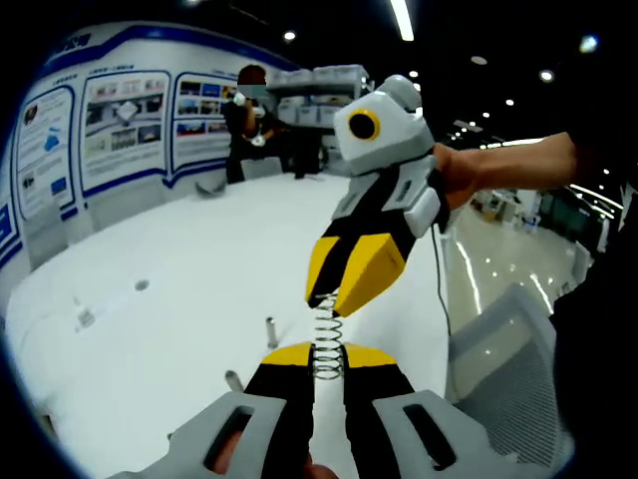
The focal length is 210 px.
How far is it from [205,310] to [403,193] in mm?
358

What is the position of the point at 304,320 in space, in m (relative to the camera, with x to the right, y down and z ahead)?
(-0.030, 0.128, 0.340)

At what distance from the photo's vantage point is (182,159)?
173.6 cm

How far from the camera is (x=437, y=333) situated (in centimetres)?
31.9

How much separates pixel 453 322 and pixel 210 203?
1831 millimetres

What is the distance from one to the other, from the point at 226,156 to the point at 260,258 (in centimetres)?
233.7

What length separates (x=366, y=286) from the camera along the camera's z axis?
10.6 cm

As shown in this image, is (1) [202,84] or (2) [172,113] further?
(1) [202,84]

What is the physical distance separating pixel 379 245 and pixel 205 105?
100.13 inches

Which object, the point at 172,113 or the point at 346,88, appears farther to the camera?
the point at 346,88

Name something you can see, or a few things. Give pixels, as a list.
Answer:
- spring [328,344]

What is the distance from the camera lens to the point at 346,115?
0.147 metres

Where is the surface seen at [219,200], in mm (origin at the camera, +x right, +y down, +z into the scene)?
(-481, -208, 896)

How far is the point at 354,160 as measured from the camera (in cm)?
17.4

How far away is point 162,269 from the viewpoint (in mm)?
398

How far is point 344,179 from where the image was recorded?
1631mm

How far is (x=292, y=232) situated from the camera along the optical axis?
644 millimetres

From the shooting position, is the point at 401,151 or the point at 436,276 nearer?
the point at 401,151
